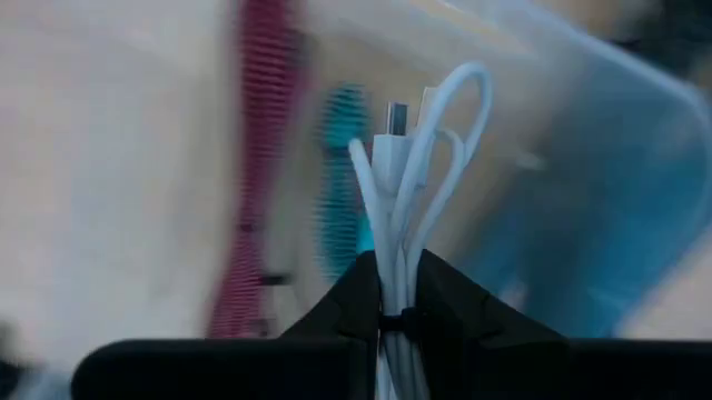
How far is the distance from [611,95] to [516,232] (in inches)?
2.67

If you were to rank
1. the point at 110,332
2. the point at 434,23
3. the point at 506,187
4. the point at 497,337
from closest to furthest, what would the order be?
the point at 497,337 < the point at 434,23 < the point at 506,187 < the point at 110,332

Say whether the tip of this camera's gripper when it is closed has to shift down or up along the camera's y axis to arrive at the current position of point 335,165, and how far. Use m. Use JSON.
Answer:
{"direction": "up", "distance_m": 0.035}

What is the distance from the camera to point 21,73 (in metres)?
0.137

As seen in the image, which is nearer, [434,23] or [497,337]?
[497,337]

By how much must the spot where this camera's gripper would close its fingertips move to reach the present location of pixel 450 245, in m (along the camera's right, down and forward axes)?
(0.033, 0.001, 0.058)

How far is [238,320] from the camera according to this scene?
17.8 centimetres

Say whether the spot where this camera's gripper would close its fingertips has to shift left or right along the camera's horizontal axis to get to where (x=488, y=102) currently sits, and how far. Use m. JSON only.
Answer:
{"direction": "right", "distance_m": 0.041}

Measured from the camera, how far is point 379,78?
140 millimetres

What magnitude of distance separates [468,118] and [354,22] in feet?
0.190

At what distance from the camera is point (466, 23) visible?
13.3 cm

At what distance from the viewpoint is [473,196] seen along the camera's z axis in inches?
6.26

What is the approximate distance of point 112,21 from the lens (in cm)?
13.1

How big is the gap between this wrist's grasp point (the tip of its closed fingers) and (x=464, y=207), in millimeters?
66

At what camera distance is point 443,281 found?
8.0 cm

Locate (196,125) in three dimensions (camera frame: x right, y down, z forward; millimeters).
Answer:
(-66, -32, 146)

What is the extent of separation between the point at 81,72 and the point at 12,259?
0.331ft

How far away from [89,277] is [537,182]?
0.708 ft

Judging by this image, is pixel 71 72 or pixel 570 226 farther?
pixel 570 226

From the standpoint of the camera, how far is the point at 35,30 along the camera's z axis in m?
0.132

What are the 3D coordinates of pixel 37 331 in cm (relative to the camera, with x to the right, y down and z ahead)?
(-16.7, 6.7, 18.5)

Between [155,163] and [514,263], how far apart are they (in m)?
0.168

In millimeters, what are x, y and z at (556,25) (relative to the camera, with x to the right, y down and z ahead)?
(75, -67, 133)

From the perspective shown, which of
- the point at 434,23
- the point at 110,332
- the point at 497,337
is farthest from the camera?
the point at 110,332

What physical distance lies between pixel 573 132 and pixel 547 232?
0.152 ft

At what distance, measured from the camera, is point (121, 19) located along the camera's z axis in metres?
0.131

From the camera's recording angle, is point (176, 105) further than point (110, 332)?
No
